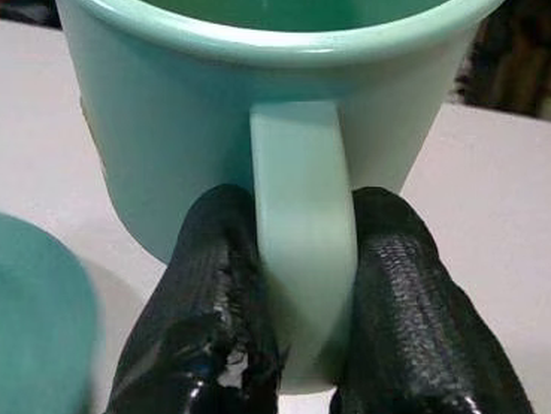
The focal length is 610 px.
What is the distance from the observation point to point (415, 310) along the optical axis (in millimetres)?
64

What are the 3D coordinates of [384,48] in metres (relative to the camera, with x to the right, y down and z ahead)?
(0.014, -0.020, 0.077)

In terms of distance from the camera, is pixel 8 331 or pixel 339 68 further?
pixel 8 331

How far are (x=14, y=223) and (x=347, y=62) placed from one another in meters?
0.279

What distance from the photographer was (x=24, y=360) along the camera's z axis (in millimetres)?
256

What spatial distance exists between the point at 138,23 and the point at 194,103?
14 millimetres

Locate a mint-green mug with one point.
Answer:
(272,26)

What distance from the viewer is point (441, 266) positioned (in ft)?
0.236

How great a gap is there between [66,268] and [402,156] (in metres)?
0.223

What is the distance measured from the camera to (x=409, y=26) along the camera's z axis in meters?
0.079

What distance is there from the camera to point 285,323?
73 mm

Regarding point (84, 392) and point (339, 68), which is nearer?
point (339, 68)

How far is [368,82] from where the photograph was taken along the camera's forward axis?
8.2cm

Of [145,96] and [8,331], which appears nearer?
[145,96]

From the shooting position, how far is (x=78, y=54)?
100 mm

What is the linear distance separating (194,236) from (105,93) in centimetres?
4.0

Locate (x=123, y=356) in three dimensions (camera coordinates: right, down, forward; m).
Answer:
(-0.016, 0.016, 0.065)

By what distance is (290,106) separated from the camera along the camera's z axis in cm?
8.2
